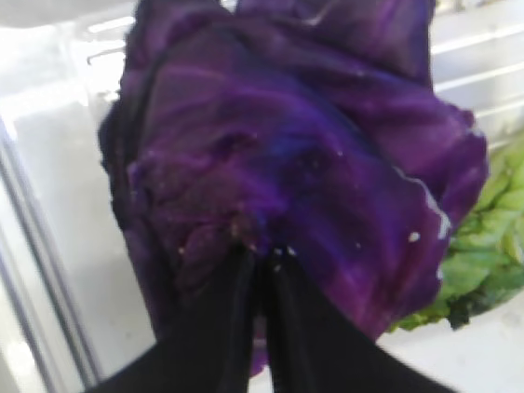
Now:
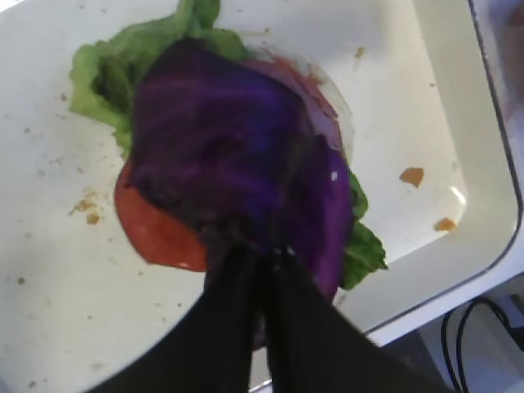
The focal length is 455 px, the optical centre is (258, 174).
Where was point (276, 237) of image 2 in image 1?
moved
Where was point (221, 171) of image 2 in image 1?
moved
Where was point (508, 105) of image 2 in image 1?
out of view
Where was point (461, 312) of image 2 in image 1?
out of view
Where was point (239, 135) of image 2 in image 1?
moved
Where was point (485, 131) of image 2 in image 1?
out of view
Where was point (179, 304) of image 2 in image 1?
out of view
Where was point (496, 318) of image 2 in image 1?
out of view
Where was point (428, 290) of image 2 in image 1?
out of view
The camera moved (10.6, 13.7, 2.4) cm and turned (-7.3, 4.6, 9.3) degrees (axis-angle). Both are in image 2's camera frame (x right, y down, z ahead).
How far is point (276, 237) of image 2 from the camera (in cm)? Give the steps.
Same point in image 1: it moved, so can't triangulate
Depth ≈ 10.9 cm
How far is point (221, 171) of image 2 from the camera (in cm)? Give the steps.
Same point in image 1: it moved, so can't triangulate
Depth ≈ 10.8 cm
